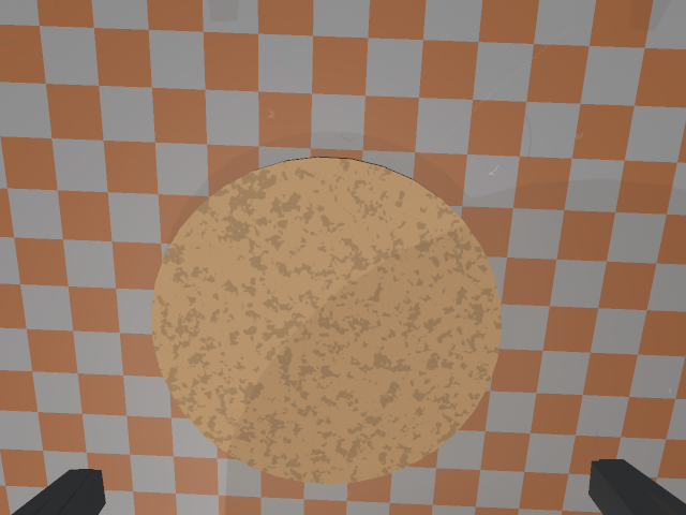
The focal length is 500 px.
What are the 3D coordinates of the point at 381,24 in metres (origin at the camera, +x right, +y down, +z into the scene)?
(0.009, -0.058, 0.126)

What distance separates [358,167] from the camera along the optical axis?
0.131 m

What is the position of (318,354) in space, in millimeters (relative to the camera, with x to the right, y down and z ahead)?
(-7, 28, 145)

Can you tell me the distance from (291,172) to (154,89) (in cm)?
4.1

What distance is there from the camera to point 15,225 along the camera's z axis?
5.55 inches

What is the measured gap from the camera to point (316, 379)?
0.147 m

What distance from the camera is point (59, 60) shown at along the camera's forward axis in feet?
0.424

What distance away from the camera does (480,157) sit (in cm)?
13.4

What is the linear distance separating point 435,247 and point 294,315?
0.143 ft

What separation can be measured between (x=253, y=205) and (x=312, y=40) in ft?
0.146

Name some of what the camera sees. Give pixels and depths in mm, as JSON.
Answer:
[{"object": "coaster", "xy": [326, 320], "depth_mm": 142}]

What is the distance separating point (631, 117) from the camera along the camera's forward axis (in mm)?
130

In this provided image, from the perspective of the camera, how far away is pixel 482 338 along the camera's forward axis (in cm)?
14.3

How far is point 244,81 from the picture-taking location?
130 millimetres

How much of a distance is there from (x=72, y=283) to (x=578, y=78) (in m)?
0.148

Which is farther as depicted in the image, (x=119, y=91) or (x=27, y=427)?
(x=27, y=427)

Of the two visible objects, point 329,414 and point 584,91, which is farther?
point 329,414
